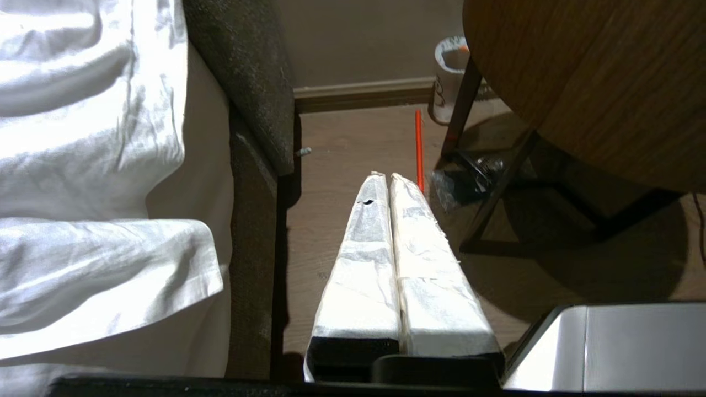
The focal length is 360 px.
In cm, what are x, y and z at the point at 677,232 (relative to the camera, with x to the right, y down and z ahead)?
(64.1, 5.9, 71.0)

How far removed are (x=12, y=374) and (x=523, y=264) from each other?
738 mm

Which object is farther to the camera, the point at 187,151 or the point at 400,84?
the point at 400,84

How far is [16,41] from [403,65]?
2.426 ft

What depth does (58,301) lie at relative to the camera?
18.1 centimetres

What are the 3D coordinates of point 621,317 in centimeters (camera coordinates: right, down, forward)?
(32.2, 13.9, 43.2)

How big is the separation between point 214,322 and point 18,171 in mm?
231

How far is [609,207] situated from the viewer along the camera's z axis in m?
0.743

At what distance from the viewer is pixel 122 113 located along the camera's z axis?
0.225m

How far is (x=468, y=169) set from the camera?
0.823 m

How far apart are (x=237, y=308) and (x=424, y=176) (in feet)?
1.771

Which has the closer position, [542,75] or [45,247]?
[45,247]

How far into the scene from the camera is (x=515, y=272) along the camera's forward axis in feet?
2.332

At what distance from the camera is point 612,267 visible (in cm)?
69.5

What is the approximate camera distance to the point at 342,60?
0.798 metres

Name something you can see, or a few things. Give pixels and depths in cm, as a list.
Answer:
- orange straw (419, 149): 87.9 cm
- cup (449, 78): 74.2 cm

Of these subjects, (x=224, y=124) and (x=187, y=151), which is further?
(x=224, y=124)

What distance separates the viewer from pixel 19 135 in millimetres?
179
